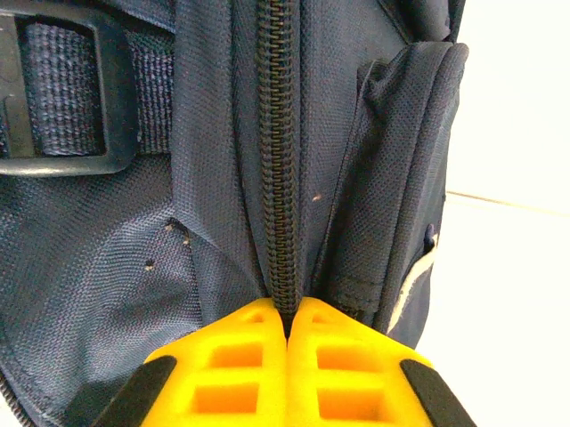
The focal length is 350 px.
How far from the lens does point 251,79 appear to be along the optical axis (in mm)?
74

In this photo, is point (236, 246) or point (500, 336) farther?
point (500, 336)

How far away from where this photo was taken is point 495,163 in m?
0.62

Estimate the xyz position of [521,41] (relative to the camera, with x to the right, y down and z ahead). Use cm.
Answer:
(29.6, -21.2, 42.9)

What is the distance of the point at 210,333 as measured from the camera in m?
0.07

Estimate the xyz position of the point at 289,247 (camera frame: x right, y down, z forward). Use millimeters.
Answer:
(1, 8, 83)

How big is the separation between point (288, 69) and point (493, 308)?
692mm

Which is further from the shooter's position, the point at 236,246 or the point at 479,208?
the point at 479,208

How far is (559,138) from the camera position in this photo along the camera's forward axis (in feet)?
1.69

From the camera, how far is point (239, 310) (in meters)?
0.08

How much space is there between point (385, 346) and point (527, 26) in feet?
1.65

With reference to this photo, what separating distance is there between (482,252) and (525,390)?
24.1 centimetres

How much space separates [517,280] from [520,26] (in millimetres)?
432

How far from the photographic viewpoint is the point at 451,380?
58.1cm

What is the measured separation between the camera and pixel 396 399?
0.05m

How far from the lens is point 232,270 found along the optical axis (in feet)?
0.31

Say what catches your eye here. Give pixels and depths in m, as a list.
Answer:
- zip (279, 160): 0.077 m
